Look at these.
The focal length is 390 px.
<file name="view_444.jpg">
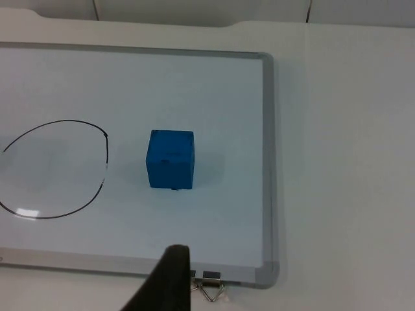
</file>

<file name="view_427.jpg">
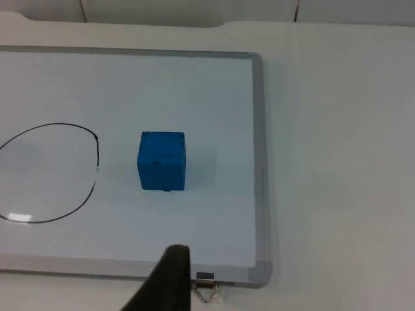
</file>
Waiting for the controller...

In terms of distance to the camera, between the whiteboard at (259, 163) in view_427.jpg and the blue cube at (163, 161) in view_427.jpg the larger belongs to the whiteboard.
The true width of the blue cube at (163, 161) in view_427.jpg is 5 cm.
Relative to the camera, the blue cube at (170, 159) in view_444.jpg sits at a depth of 43 cm.
